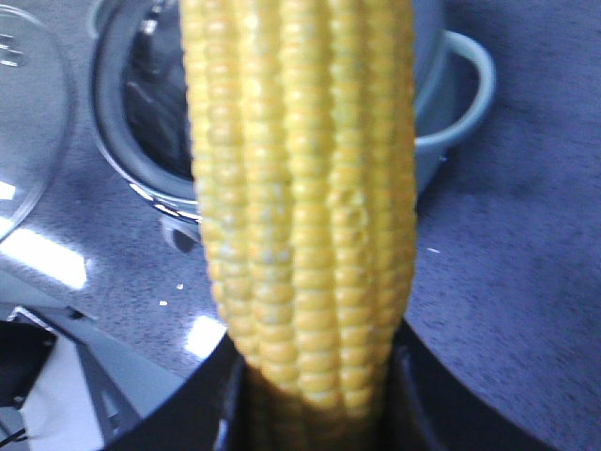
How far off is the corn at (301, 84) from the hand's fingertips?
7.0 centimetres.

